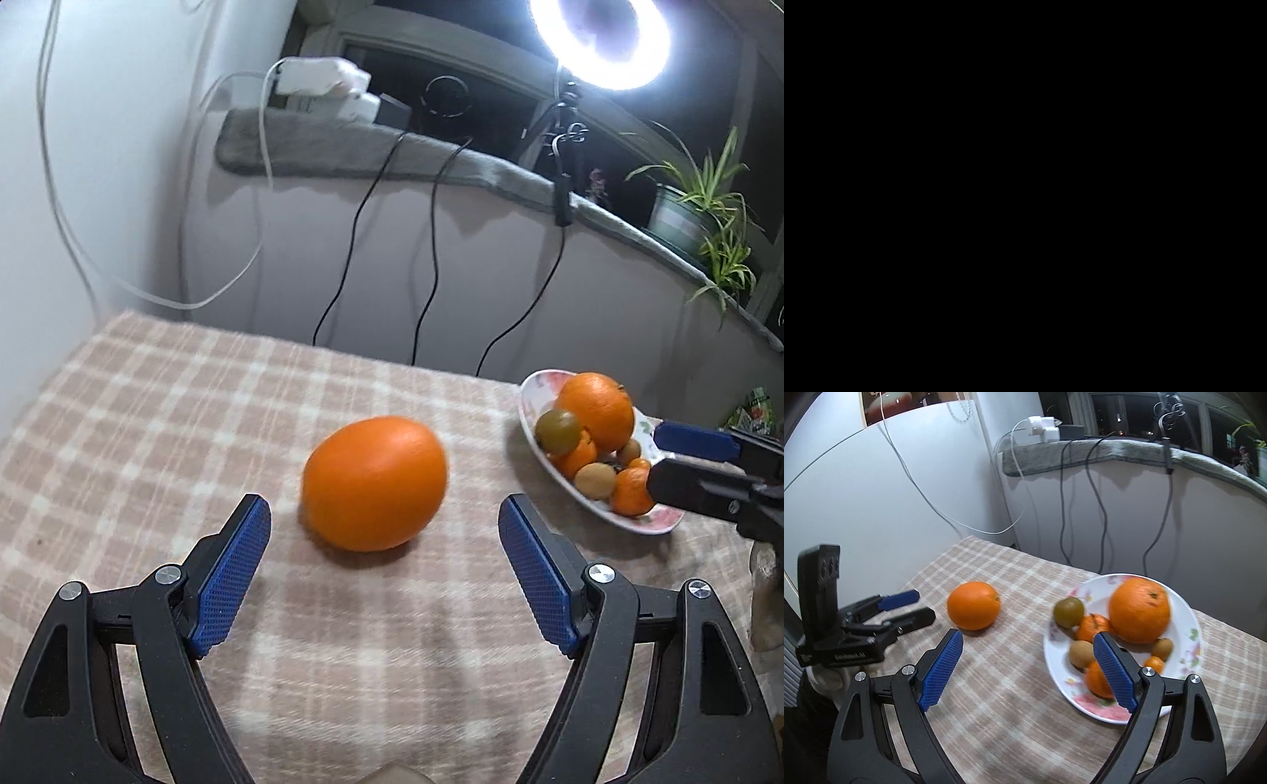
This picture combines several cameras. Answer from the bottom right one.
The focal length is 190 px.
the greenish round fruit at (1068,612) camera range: 17.6 cm
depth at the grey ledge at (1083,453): 29.8 cm
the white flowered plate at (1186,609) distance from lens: 15.7 cm
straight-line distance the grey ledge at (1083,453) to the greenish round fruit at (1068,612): 32.3 cm
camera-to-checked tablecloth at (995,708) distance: 16.2 cm
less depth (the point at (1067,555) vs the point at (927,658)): the point at (927,658)
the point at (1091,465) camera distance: 31.0 cm
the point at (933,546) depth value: 42.0 cm
